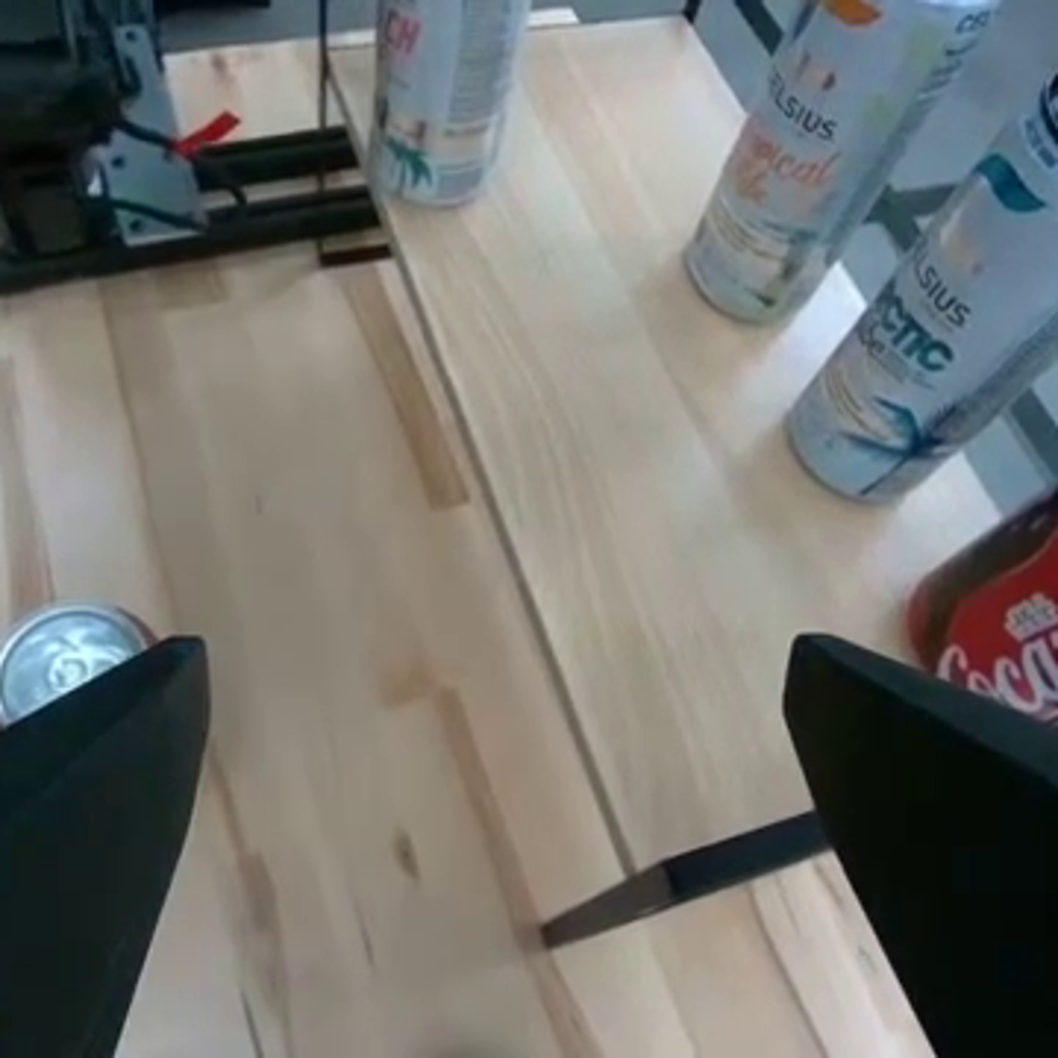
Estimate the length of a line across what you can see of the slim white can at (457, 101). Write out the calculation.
Actual span ≈ 5.1 cm
Opposite edges: (376, 97), (502, 104)
Apparent span = √((502 - 376)² + (104 - 97)²) = 126 px
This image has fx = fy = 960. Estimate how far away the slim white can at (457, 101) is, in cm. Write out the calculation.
Distance = focal length × actual span / apparent span = 960 × 5.1 / 126 = 38.9 cm
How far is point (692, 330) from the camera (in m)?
0.403
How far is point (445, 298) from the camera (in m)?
0.399
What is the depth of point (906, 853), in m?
0.086
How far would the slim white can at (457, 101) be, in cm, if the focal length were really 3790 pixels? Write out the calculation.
Distance = focal length × actual span / apparent span = 3790 × 5.1 / 126 = 153.4 cm
